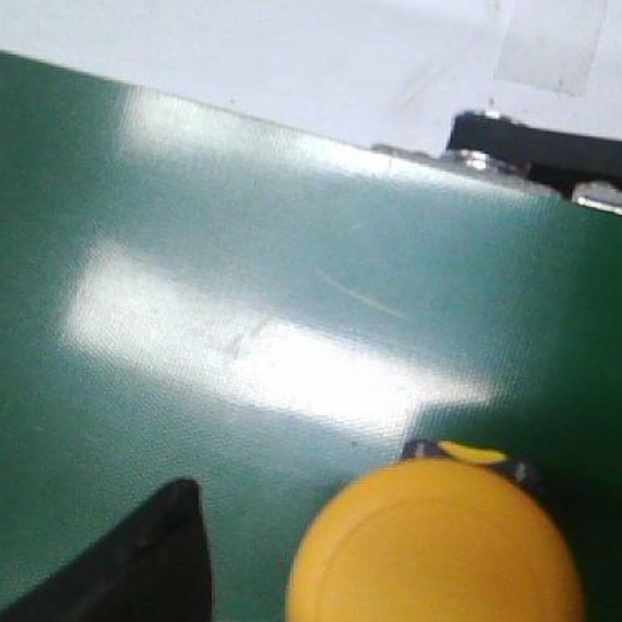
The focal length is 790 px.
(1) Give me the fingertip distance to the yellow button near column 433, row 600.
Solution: approx. 1.1 centimeters
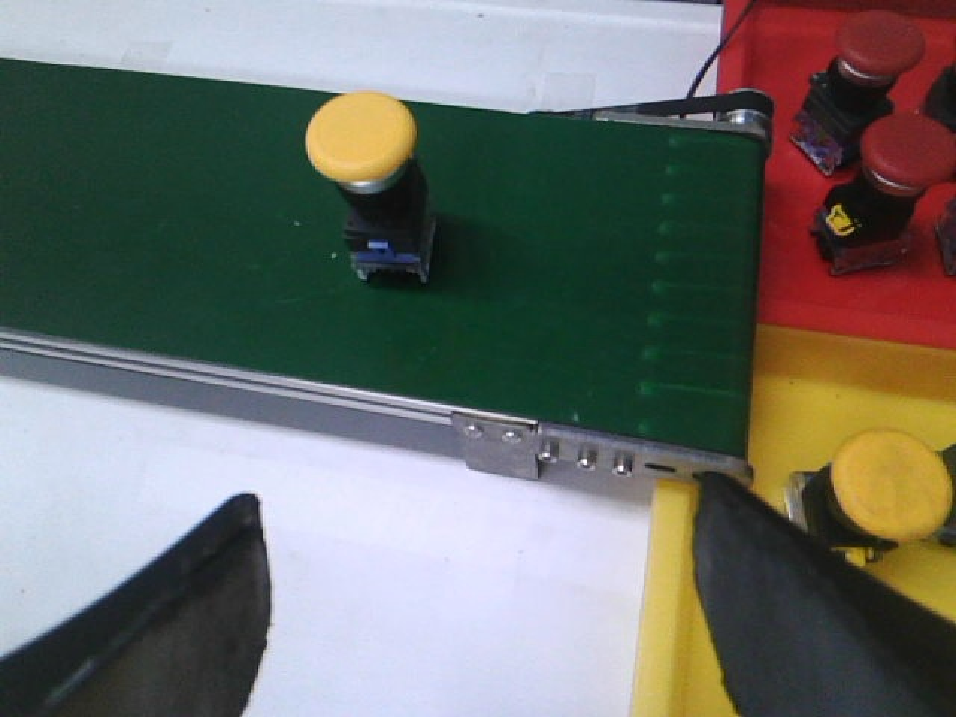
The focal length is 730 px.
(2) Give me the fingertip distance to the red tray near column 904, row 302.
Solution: approx. 32.2 centimeters
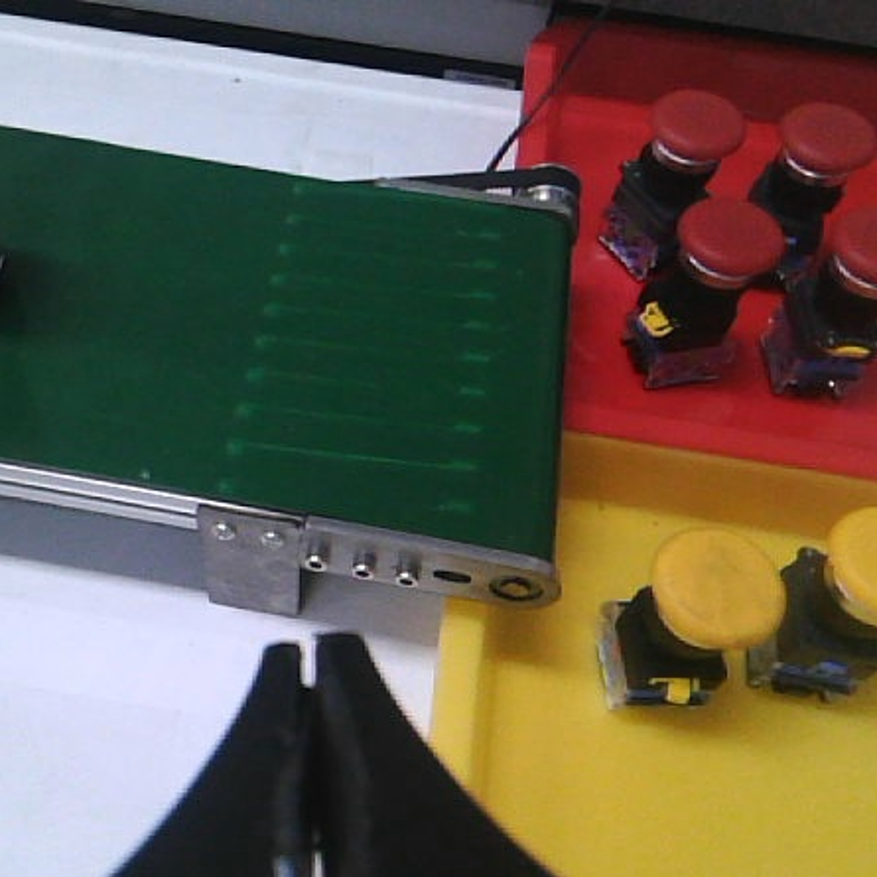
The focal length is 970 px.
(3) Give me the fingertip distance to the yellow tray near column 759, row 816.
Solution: approx. 26.5 centimeters
